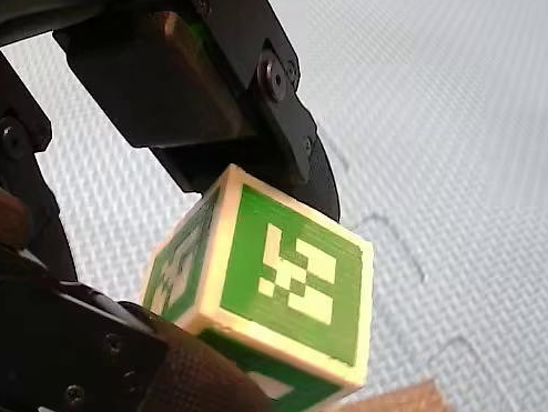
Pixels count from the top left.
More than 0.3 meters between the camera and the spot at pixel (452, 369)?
no
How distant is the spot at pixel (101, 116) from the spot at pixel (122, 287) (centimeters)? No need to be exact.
9 centimeters
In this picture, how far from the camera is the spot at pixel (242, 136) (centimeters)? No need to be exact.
13 centimeters
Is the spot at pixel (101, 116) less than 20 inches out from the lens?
yes
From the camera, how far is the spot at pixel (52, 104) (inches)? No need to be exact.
11 inches
